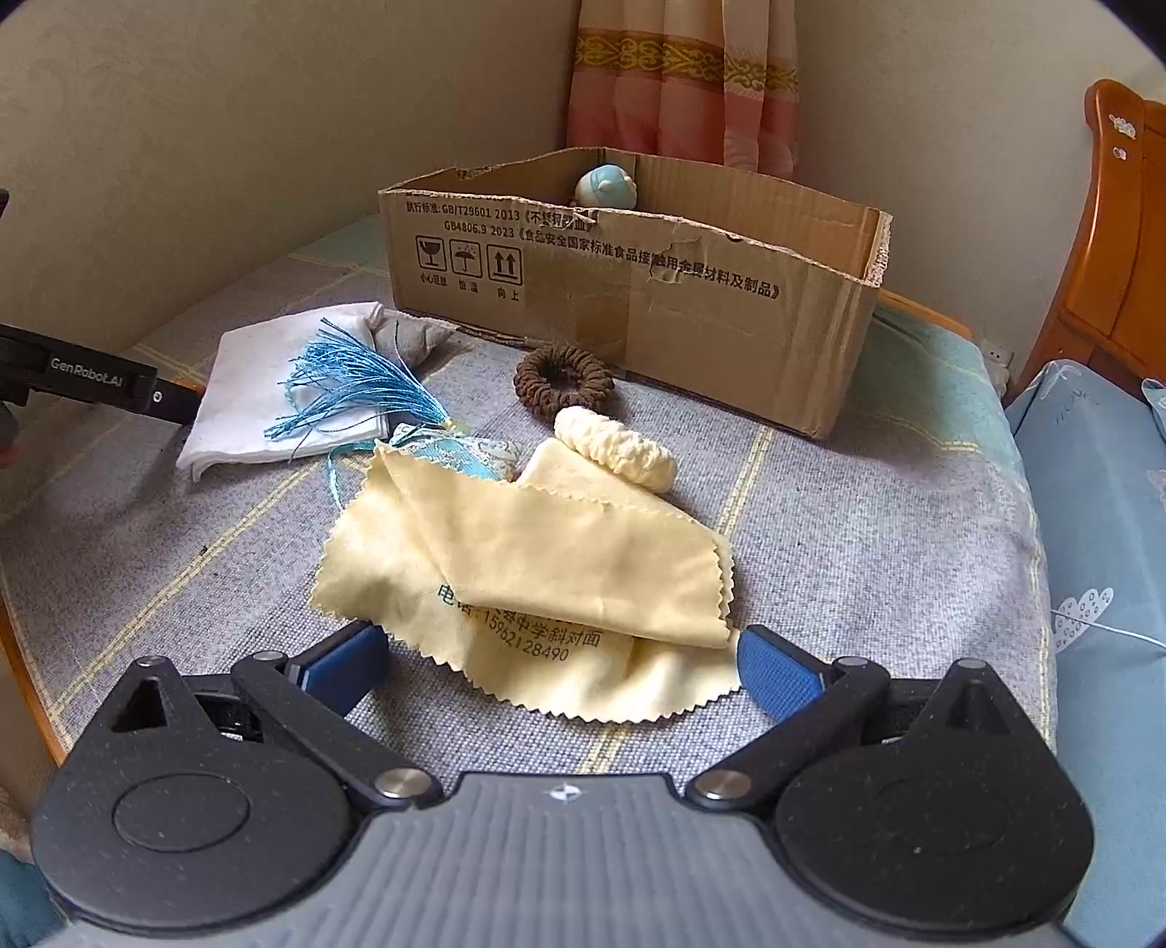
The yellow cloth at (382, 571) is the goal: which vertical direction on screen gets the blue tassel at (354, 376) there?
down
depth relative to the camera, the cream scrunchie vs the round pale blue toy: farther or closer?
closer
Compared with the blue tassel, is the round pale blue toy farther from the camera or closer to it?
farther
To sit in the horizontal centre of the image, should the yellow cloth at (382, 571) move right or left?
right
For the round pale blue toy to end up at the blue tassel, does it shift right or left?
left
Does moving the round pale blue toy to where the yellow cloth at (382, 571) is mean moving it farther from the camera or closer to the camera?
closer
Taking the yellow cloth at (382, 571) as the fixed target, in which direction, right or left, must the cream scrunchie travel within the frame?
left
